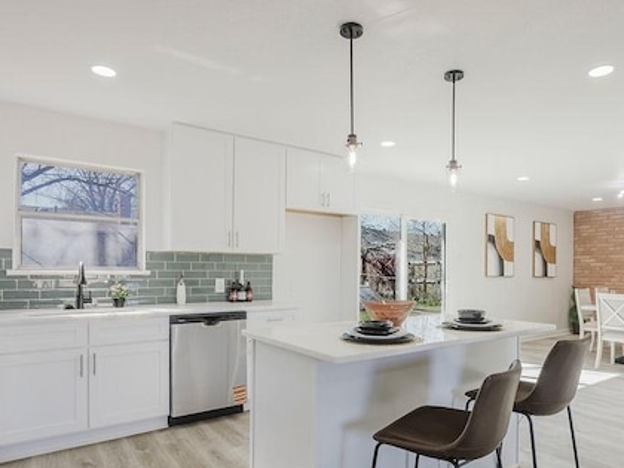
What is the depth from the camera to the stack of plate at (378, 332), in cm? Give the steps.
Edge pixels: (341, 336), (415, 336)
Physical size across the line of sight ≈ 32.4 cm
Apparent size = 415 - 341 = 74 px
Focal length ≈ 450 px
Distance = focal length · physical size / apparent size = 450 · 32.4 / 74 = 197.0 cm
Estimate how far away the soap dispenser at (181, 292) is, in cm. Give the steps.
Edge pixels: (181, 275), (181, 305)
Physical size across the line of sight ≈ 25.8 cm
Apparent size = 305 - 275 = 30 px
Distance = focal length · physical size / apparent size = 450 · 25.8 / 30 = 387.0 cm
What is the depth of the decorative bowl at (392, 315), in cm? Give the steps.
Edge pixels: (362, 305), (413, 306)
Physical size across the line of sight ≈ 24.7 cm
Apparent size = √((413 - 362)² + (306 - 305)²) = 51 px
Distance = focal length · physical size / apparent size = 450 · 24.7 / 51 = 217.9 cm
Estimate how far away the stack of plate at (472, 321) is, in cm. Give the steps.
Edge pixels: (442, 323), (502, 326)
Physical size across the line of sight ≈ 32.3 cm
Apparent size = √((502 - 442)² + (326 - 323)²) = 60 px
Distance = focal length · physical size / apparent size = 450 · 32.3 / 60 = 242.2 cm
